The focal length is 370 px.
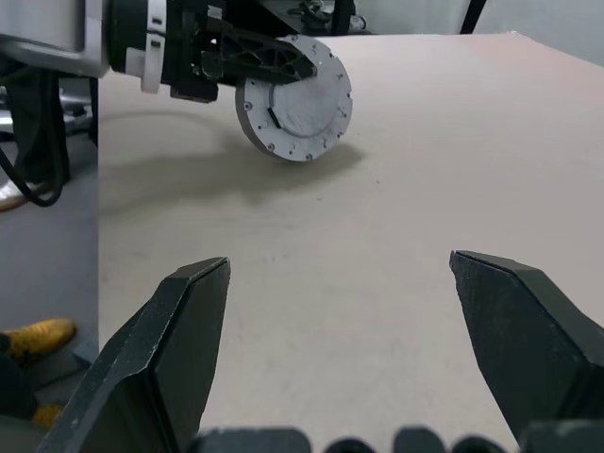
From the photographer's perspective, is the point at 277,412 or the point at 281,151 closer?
the point at 277,412

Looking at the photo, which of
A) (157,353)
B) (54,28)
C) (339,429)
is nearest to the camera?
(157,353)

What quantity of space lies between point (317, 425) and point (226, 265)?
0.306ft

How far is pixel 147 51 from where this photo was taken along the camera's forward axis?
21.0 centimetres

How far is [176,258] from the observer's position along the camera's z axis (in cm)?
21.8

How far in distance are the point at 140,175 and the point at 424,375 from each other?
233 millimetres

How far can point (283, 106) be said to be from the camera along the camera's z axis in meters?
0.259

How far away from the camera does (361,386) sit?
16.9 cm

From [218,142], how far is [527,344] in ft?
0.953

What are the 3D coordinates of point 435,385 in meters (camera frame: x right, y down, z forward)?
(0.063, 0.070, 0.172)

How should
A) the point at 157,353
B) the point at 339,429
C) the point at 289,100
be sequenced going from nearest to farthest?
the point at 157,353
the point at 339,429
the point at 289,100

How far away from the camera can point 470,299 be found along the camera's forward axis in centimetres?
9.4

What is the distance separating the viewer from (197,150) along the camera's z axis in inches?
12.06

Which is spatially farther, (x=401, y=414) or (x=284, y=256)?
(x=284, y=256)

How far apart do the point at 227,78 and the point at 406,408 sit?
222mm

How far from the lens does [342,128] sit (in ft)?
0.957

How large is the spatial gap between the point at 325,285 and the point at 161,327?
0.492 feet

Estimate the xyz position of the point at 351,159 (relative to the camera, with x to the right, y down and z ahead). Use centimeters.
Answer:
(4.4, -6.3, 31.3)

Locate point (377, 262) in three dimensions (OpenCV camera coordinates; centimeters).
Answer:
(4.7, 1.8, 22.5)

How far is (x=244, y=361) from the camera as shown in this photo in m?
0.174

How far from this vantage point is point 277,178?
284 millimetres

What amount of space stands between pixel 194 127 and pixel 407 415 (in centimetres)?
28.4

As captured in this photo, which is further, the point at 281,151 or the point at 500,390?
the point at 281,151
